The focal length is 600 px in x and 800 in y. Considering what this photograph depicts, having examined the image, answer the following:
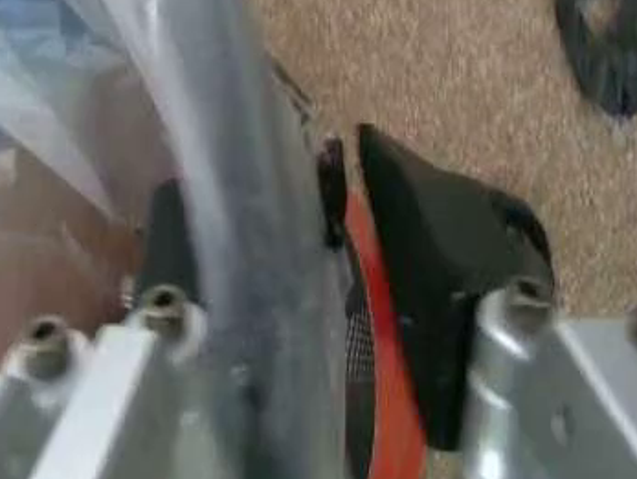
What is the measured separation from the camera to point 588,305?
0.999 feet

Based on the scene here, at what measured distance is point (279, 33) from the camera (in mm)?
381

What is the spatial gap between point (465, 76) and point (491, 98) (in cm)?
1.7

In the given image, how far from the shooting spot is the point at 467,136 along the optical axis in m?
0.34

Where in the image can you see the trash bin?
[206,221]

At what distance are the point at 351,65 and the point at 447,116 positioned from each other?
6.2 cm

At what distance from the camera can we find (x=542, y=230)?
1.034 ft

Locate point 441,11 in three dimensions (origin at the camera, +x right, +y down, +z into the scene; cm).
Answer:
(7.0, -9.8, 34.7)

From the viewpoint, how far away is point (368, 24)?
361mm

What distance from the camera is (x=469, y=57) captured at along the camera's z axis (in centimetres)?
33.9

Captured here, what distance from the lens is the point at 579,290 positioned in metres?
0.31

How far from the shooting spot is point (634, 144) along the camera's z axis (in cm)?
30.8

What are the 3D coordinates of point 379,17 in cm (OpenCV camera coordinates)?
(3.6, -10.0, 35.8)
